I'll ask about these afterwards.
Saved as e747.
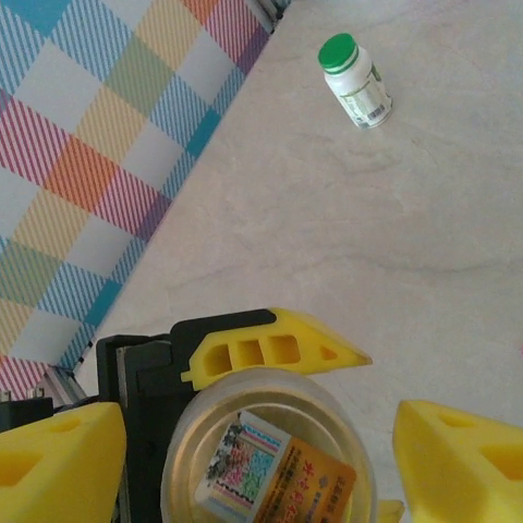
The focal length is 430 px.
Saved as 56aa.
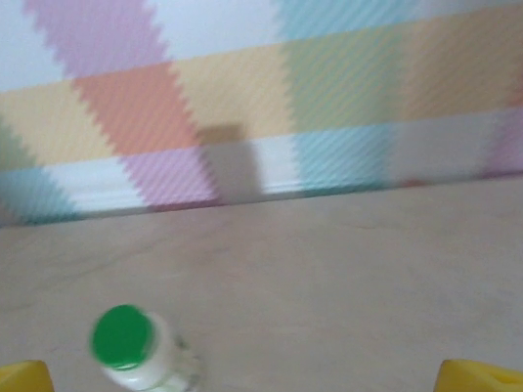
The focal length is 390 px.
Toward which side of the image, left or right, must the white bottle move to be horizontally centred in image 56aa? Right
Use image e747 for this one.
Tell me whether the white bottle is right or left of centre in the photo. Right
